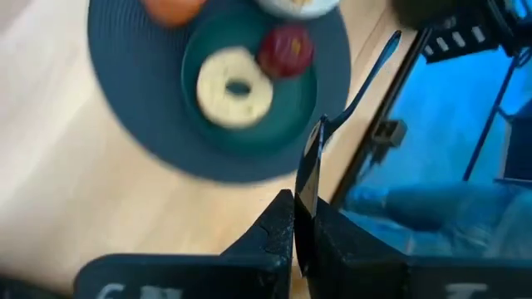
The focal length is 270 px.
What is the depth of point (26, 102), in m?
0.284
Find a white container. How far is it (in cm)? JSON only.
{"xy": [303, 12], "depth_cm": 35.1}
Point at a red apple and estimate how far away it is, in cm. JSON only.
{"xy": [287, 46], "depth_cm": 32.0}
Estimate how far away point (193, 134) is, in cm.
35.4
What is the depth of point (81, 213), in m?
0.313
